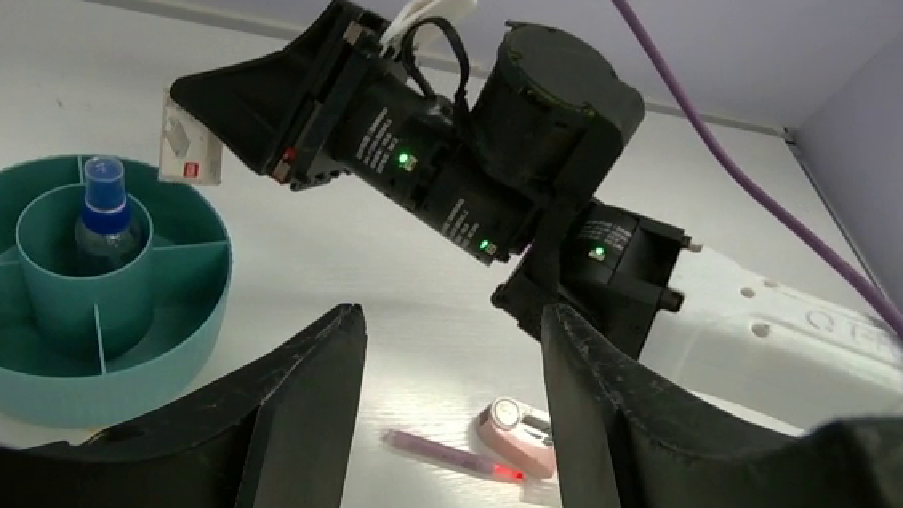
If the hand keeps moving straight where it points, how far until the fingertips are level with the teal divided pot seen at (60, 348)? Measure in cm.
10.0 centimetres
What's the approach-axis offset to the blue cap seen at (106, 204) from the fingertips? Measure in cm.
12.8 centimetres
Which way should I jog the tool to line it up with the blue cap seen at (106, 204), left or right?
Left
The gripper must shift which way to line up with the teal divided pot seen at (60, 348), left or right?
Left
